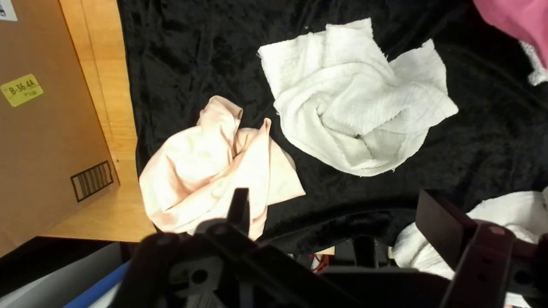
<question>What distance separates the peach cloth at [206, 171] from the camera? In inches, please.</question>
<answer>About 15.7 in.</answer>
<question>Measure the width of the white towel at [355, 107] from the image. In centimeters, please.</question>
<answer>20.8 cm wide.</answer>
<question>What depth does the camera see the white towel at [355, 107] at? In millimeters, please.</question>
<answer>About 355 mm from the camera.</answer>
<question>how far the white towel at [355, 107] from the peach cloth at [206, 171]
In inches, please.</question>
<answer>Around 7.8 in, point to point.</answer>
